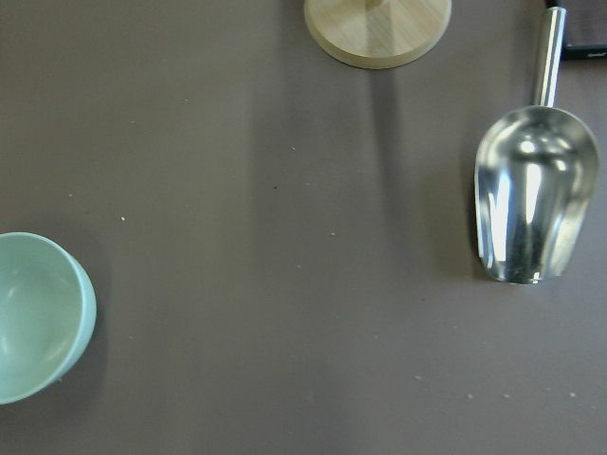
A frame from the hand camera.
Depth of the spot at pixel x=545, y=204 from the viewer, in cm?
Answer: 36.3 centimeters
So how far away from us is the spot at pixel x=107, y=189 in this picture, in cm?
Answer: 42.7 centimeters
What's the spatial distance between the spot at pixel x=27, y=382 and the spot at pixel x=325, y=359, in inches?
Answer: 10.1 inches
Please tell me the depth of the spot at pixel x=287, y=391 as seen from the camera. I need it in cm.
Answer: 36.7 centimeters
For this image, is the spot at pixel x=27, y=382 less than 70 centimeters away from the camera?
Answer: yep
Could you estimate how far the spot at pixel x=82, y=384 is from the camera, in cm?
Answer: 38.3 centimeters
